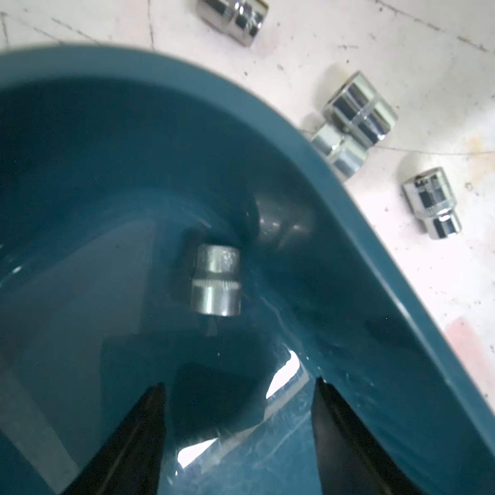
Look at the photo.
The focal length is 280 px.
**Question:** When handing tools across in bottom-to-top image order, which of the small chrome socket @ (427, 190) or the dull grey socket @ (213, 285) passes over last?
**Answer:** the small chrome socket

**Question:** To shift the view from the small chrome socket @ (427, 190) toward the dull grey socket @ (213, 285), should the camera pan left or right?
**Answer:** left

**Question:** If I flick the small chrome socket @ (427, 190) sideways toward whichever left-or-right border of the image is farthest, does it go left or right?
**Answer:** left

**Question:** Turn the image upside down: which of the small chrome socket @ (427, 190) or the dull grey socket @ (213, 285) would now appear lower?
**Answer:** the small chrome socket

